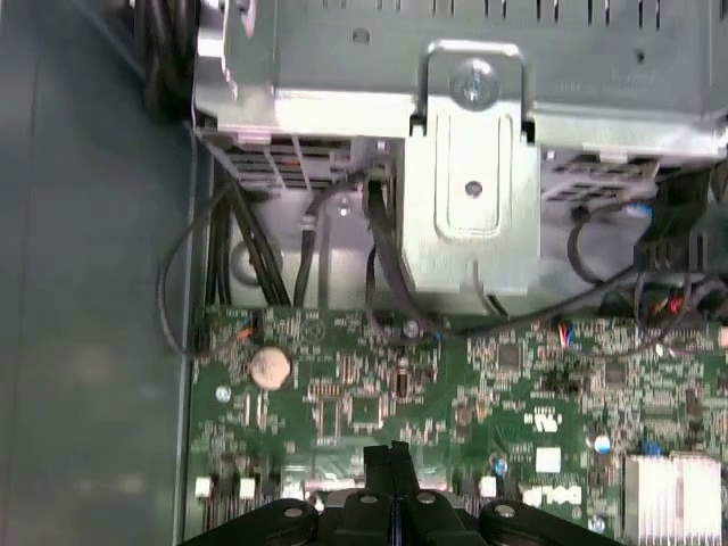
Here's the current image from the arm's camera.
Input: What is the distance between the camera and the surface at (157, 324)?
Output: Estimated at 18.9 centimetres.
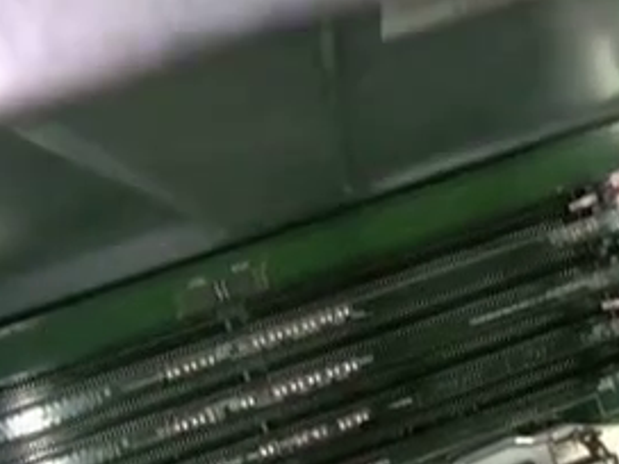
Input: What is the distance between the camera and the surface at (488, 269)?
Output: Estimated at 17.3 centimetres.
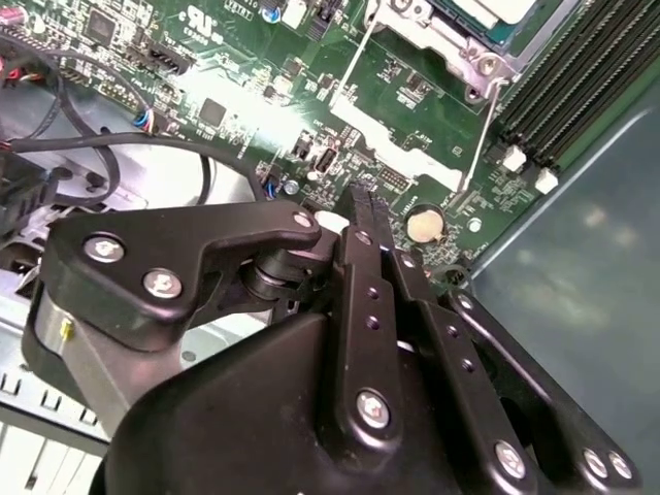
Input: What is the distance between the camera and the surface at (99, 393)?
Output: Estimated at 6.5 centimetres.
